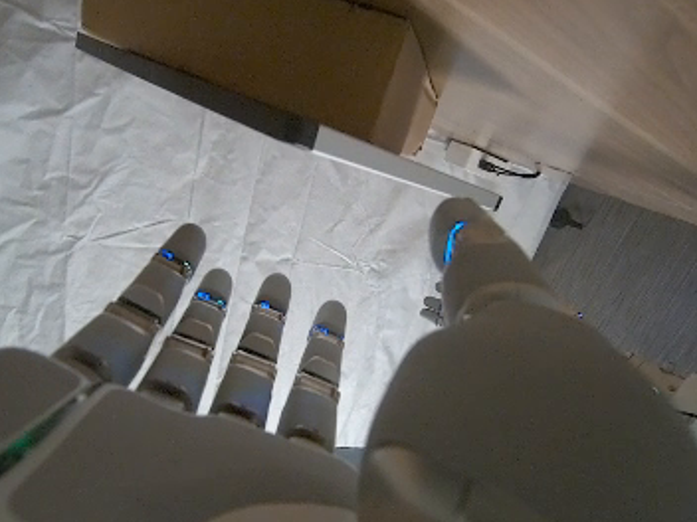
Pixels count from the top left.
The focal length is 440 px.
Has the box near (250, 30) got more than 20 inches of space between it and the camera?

No.

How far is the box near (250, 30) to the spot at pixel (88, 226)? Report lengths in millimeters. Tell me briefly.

The box near (250, 30) and the spot at pixel (88, 226) are 598 millimeters apart.

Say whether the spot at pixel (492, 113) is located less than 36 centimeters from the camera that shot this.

No.

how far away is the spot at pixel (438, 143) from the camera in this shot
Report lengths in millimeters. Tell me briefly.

The estimated depth of the spot at pixel (438, 143) from the camera is 1046 millimeters.

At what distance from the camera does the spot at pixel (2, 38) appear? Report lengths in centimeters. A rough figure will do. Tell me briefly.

The spot at pixel (2, 38) appears at a camera distance of 57 centimeters.

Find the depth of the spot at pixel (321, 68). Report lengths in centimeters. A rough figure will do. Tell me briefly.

In this image, the depth of the spot at pixel (321, 68) is roughly 25 centimeters.

